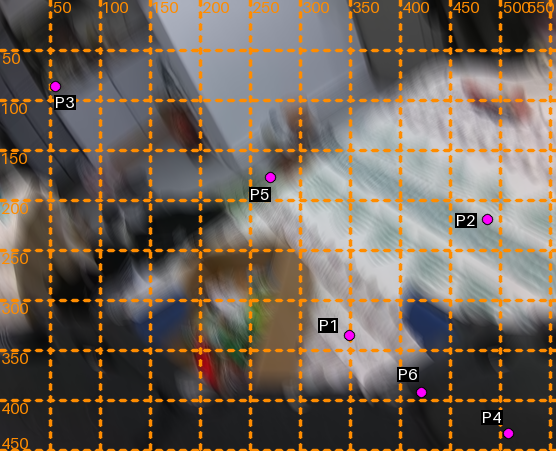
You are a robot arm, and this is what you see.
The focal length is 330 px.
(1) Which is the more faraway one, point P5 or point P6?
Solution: point P5
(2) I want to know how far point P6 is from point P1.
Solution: 35.0cm
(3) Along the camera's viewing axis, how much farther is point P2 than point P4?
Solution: 35.7cm
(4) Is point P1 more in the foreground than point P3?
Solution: yes
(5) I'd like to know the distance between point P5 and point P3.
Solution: 193.5cm
